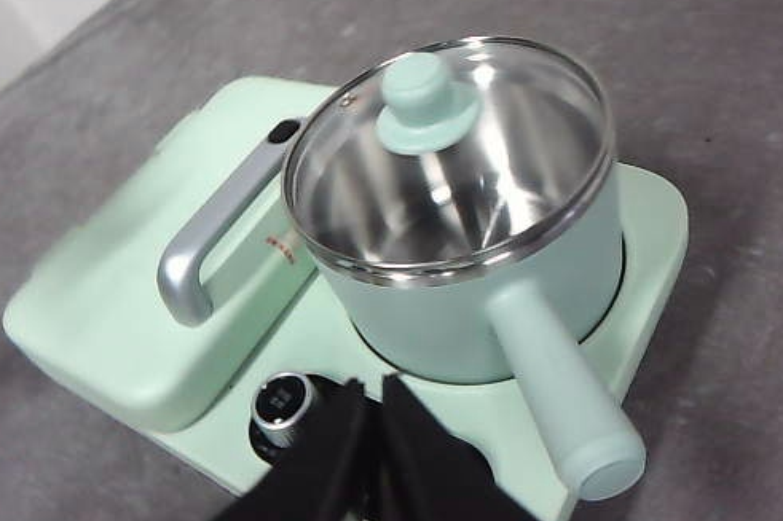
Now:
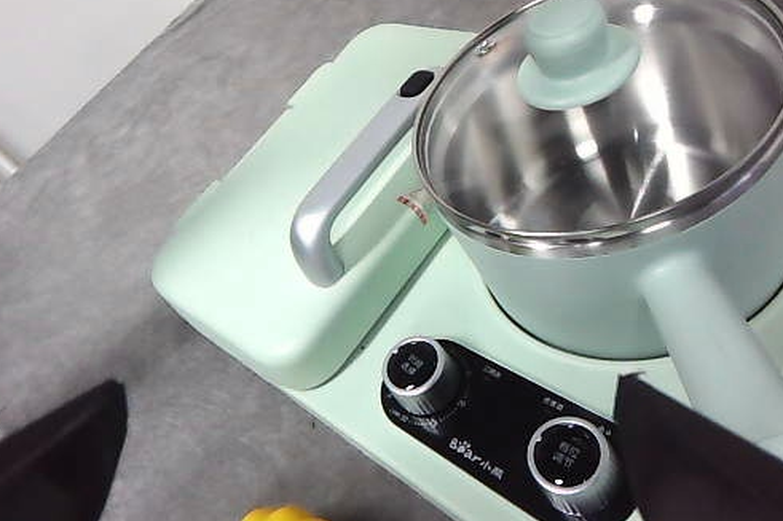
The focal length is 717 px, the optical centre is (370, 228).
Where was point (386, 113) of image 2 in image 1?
[256, 157]
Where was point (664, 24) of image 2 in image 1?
[501, 84]
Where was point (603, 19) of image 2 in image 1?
[449, 77]
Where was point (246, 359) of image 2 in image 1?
[108, 404]
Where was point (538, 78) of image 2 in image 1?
[394, 127]
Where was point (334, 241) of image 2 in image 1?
[202, 281]
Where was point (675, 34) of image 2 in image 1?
[510, 93]
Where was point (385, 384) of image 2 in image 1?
[253, 420]
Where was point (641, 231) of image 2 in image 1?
[486, 262]
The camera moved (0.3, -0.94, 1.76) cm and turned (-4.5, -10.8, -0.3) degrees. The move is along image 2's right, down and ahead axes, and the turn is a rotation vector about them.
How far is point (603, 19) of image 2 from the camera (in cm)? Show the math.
Same point in image 1: (449, 77)
Lens distortion: small
With the camera's turn undone = (449, 77) rotated by (4.5, 10.8, 0.3) degrees = (595, 10)
Shift in y = 10 - 19 = -9 px, too small to triangulate
Estimated depth: about 27.9 cm
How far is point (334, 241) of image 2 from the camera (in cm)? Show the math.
Same point in image 1: (202, 281)
Lens distortion: small
With the camera's turn undone = (202, 281) rotated by (4.5, 10.8, 0.3) degrees = (340, 223)
Shift in y = 223 - 241 = -18 px
Pixels from centre = 223 - 228 = -5 px
Depth = (focal length * move down - pixels from centre * move ahead) / shift = (717 * (-0.94) - (-5) * 1.76) / (-18) = (-673.98 - (-8.8)) / (-18) = -665.18 / (-18) = 37.0 cm
